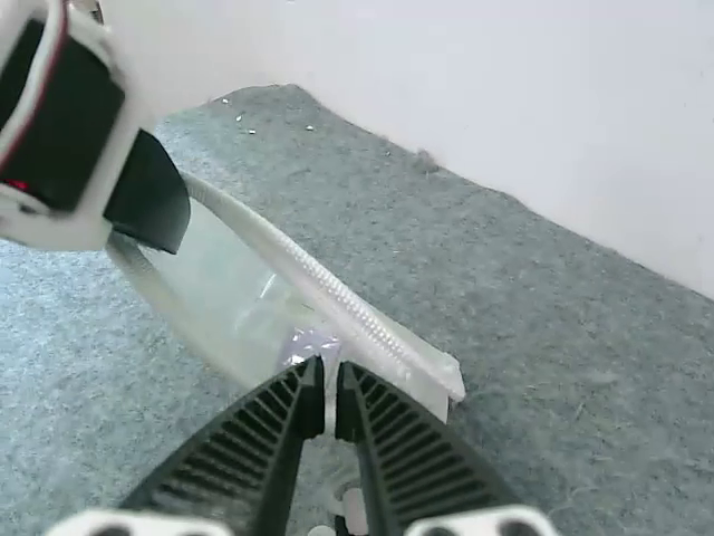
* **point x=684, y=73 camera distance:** 13.0 inches.
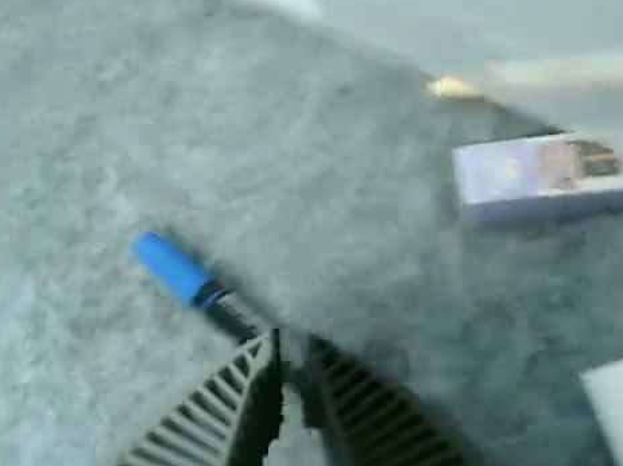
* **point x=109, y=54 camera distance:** 6.9 inches.
